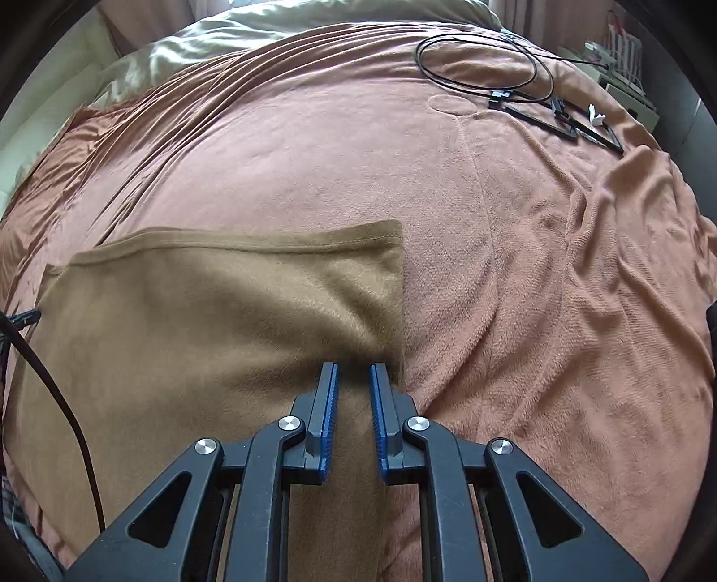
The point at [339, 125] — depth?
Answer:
Around 237 mm
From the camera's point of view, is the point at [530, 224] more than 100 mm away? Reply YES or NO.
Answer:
YES
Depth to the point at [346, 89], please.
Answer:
Around 270 mm
